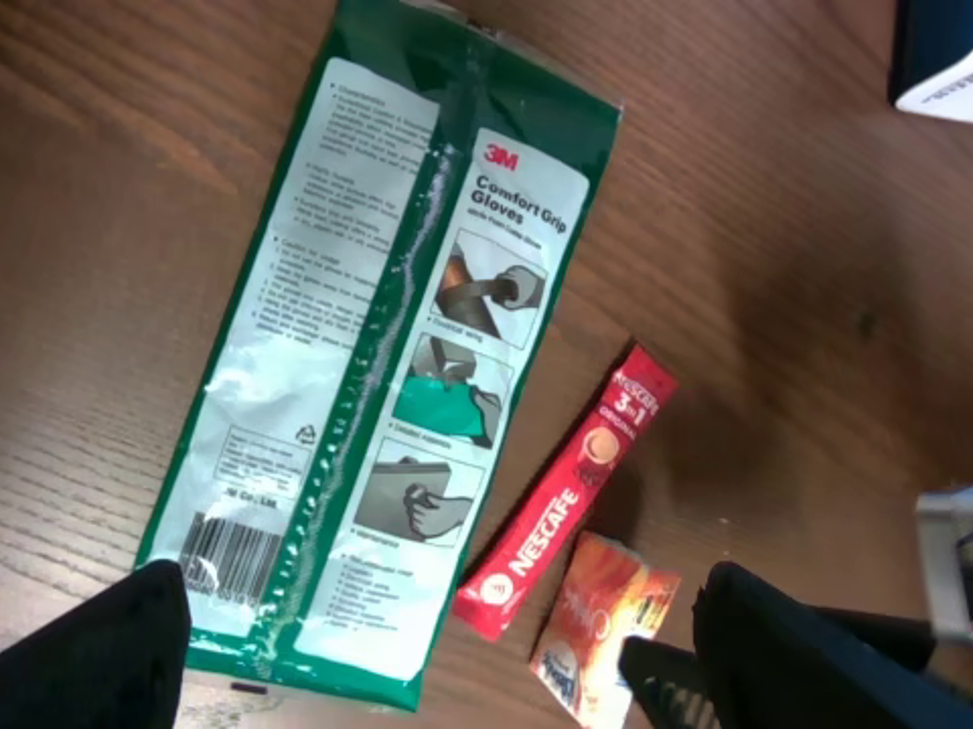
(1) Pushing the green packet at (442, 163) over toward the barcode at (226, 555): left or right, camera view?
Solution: Left.
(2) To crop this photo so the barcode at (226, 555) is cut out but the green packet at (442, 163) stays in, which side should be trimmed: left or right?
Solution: Left.
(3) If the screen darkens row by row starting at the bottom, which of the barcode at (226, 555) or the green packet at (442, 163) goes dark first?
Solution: The barcode.
